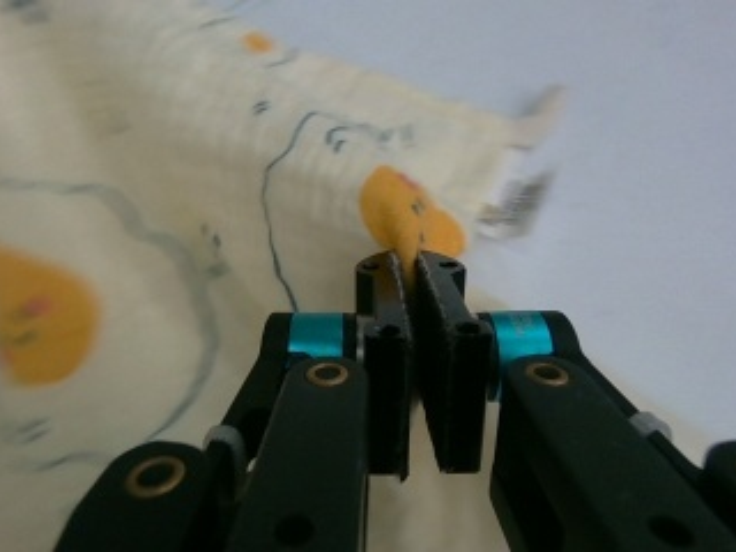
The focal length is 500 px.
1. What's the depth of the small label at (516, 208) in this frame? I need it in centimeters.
17.3 cm
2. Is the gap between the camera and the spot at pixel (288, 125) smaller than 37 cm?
yes
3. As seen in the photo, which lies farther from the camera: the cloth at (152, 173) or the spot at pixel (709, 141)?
the spot at pixel (709, 141)
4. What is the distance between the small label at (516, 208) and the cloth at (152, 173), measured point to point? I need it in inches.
4.6 in
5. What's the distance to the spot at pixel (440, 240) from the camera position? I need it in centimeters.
15.1 cm
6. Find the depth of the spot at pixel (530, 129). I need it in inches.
7.4 in
